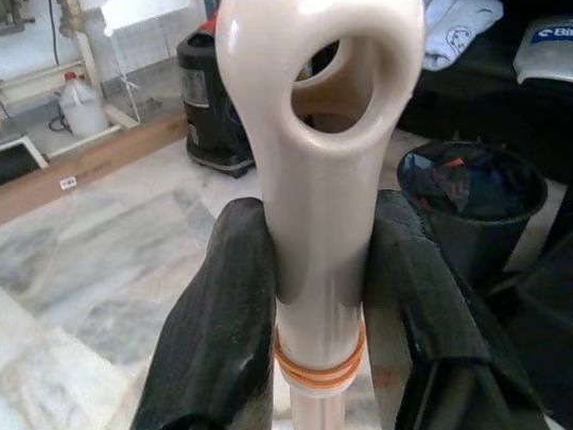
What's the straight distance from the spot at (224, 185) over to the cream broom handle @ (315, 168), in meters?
approximately 1.311 metres
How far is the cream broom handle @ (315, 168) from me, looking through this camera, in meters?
approximately 0.066 metres
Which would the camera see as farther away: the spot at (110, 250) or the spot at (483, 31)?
the spot at (110, 250)
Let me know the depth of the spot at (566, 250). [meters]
approximately 0.773 metres
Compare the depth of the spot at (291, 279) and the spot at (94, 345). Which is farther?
the spot at (94, 345)
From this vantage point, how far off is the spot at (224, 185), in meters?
approximately 1.359 metres
